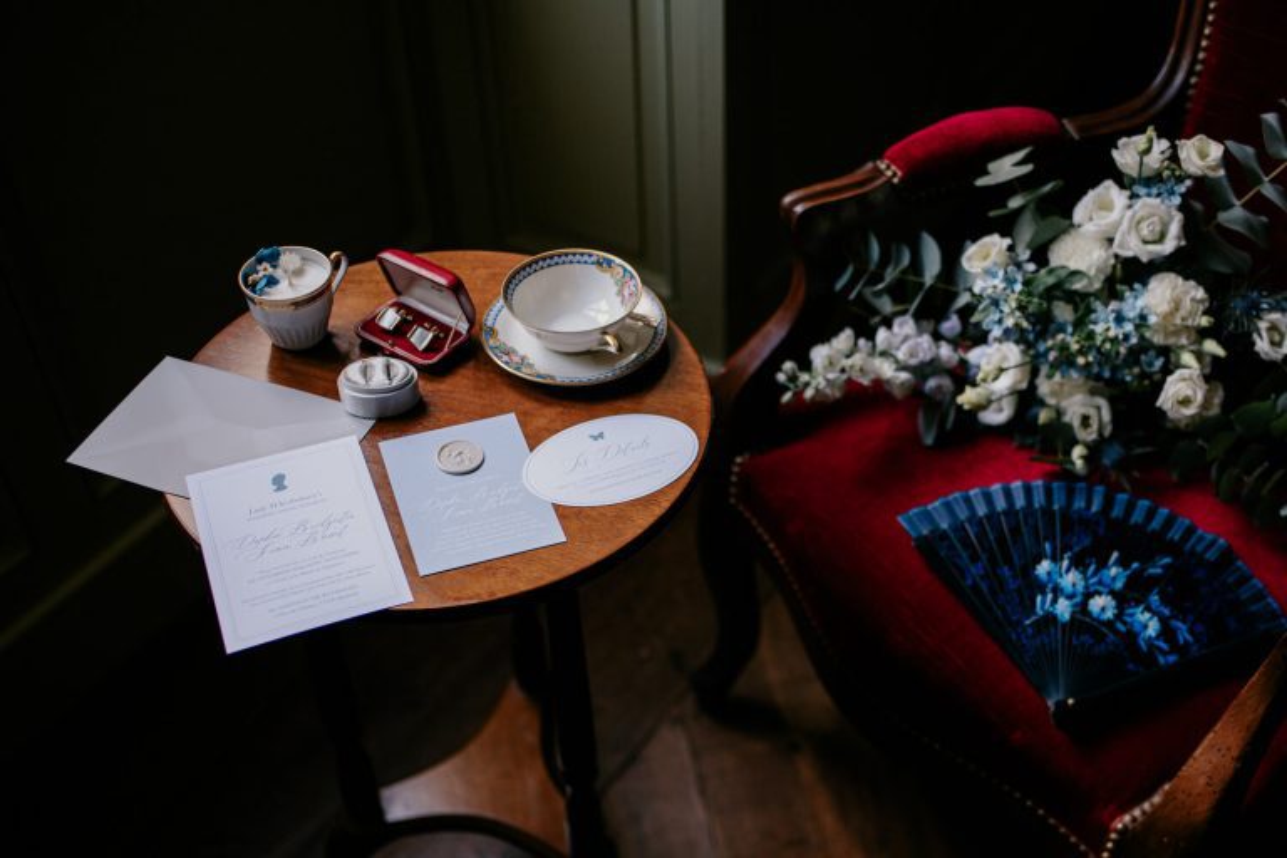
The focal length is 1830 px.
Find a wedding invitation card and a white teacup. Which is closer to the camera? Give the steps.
Wedding invitation card: pixel (295, 542), depth: about 124.6 cm
White teacup: pixel (573, 299), depth: about 140.2 cm
Comparison: 124.6 < 140.2
Answer: wedding invitation card
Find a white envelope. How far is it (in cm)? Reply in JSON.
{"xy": [205, 424], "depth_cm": 132.2}
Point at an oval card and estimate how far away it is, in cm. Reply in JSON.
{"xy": [610, 460], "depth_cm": 130.2}
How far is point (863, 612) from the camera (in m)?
1.40
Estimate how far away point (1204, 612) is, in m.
1.32
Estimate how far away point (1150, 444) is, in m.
1.44
